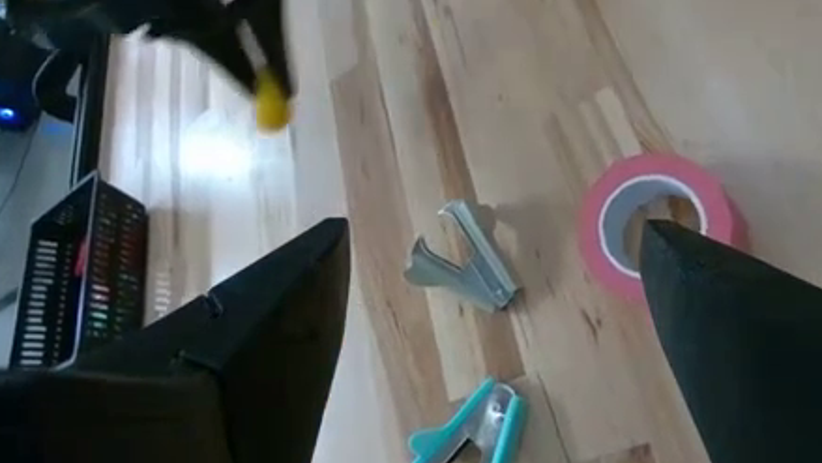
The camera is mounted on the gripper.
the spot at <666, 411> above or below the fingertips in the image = Below.
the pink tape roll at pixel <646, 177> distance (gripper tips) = 0.156 metres.
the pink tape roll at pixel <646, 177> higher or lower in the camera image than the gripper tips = Higher.
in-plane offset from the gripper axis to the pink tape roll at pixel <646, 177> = Right 0.073 metres / down 0.039 metres.
